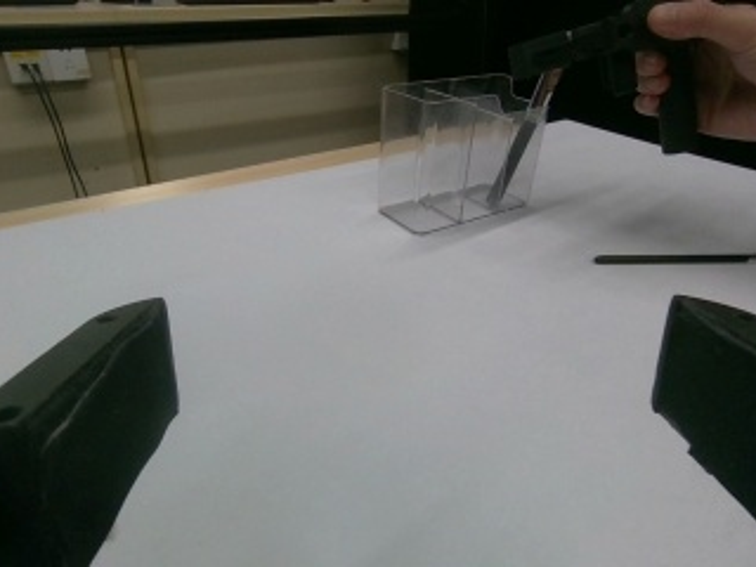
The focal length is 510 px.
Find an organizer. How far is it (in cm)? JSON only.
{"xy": [459, 128], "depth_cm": 36.3}
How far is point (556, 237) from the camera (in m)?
0.398
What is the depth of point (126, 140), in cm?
140.8
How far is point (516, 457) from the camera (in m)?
0.218
